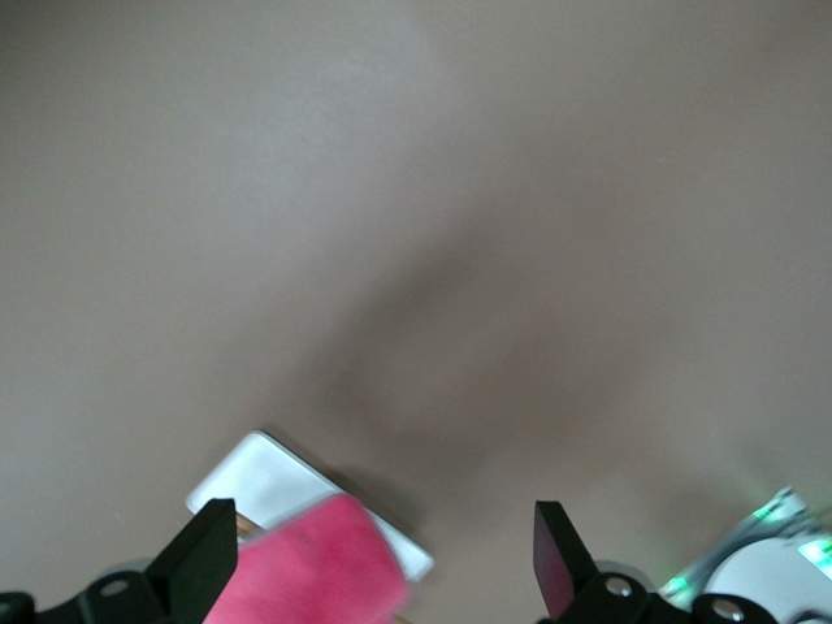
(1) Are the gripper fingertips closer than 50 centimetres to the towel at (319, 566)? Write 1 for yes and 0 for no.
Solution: 1
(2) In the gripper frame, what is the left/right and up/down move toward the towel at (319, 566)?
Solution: left 7.1 centimetres and down 15.8 centimetres
